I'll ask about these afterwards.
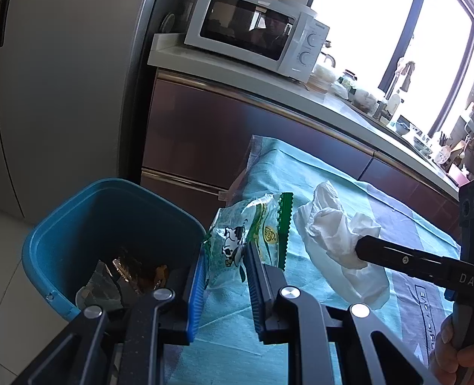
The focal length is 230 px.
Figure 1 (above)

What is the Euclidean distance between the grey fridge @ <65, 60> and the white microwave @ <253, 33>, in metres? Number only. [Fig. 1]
0.555

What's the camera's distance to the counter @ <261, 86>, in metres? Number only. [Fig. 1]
0.547

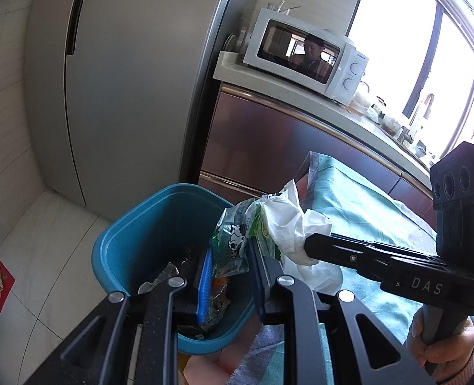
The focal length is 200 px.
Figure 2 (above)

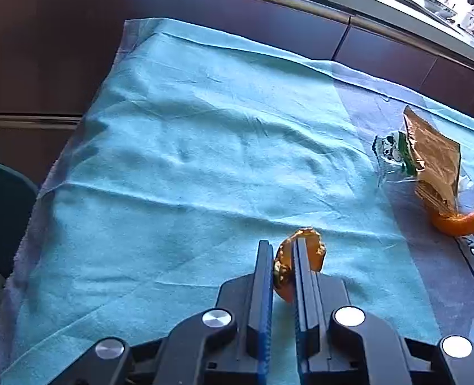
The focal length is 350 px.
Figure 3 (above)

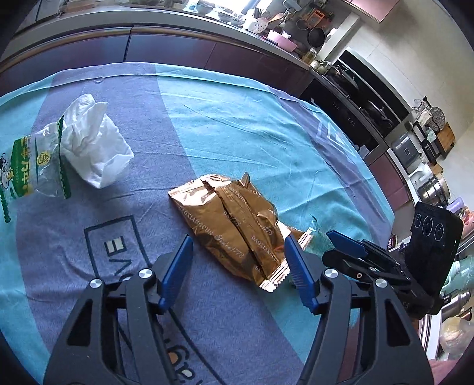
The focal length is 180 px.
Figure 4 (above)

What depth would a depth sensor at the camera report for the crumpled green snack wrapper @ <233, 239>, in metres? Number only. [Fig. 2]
0.122

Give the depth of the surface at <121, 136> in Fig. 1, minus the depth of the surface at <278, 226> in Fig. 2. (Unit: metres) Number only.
0.399

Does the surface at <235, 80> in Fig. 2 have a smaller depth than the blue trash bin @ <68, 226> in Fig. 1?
no

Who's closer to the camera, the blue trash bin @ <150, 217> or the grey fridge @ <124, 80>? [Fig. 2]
blue trash bin

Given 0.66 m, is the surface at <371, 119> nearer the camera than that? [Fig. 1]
no

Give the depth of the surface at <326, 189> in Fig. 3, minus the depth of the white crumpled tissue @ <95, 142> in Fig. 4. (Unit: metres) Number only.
0.160

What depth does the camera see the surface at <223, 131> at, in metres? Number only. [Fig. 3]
0.263

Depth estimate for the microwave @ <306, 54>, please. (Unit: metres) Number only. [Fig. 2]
0.553

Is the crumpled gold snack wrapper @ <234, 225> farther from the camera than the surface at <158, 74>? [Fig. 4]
no

